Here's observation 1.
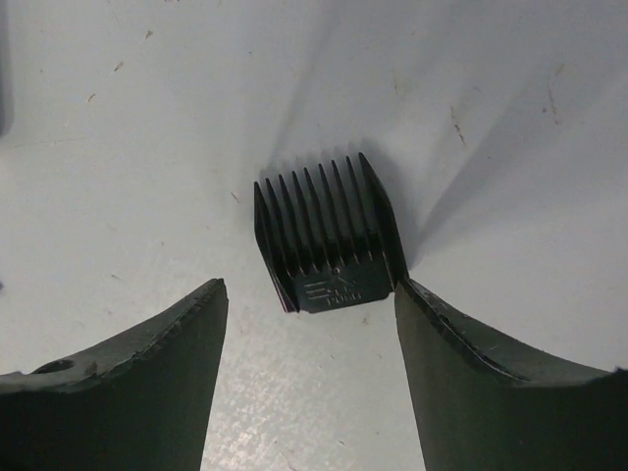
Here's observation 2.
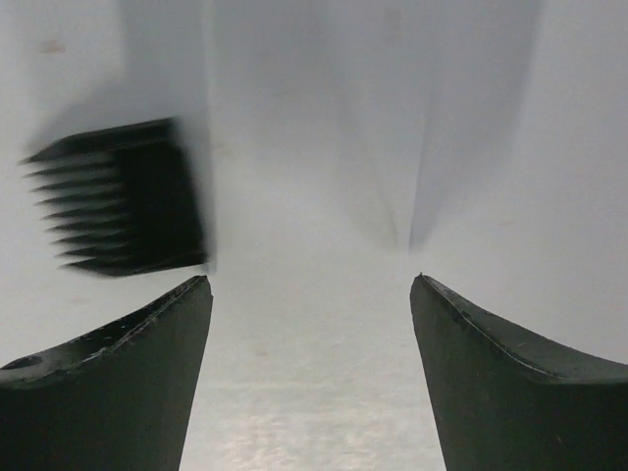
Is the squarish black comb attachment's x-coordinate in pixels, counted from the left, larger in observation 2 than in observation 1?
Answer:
no
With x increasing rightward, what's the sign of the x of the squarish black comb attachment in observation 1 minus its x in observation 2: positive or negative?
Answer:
positive
